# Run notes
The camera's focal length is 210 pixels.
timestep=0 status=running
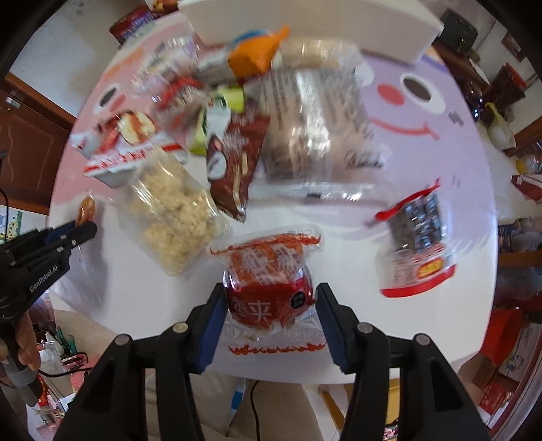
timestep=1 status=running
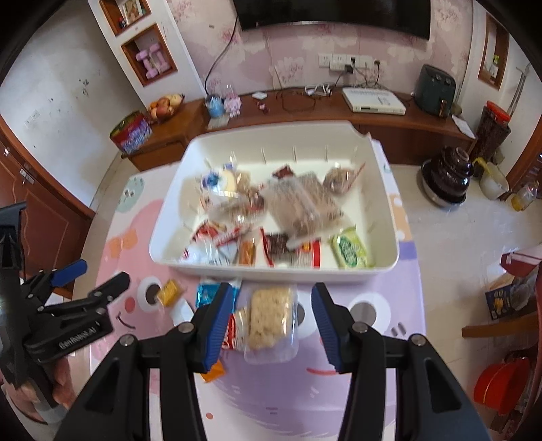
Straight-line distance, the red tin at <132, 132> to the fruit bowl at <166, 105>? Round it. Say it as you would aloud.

Twenty-five centimetres

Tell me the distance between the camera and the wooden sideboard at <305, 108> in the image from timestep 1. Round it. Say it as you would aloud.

Ninety-four centimetres

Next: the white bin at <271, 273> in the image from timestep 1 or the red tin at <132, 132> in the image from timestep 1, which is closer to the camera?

The white bin

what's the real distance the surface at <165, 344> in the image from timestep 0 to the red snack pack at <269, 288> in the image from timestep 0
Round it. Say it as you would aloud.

Five centimetres

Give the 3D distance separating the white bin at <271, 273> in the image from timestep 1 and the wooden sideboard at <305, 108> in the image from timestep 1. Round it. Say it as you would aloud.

One hundred two centimetres

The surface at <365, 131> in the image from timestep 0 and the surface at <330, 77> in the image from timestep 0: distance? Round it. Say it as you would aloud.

Five centimetres

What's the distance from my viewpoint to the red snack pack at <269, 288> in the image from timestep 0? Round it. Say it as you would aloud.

Ten centimetres

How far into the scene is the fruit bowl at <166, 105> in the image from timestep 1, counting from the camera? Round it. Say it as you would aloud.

Ninety centimetres

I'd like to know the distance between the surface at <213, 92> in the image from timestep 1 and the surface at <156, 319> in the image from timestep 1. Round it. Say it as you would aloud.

One hundred thirty-eight centimetres

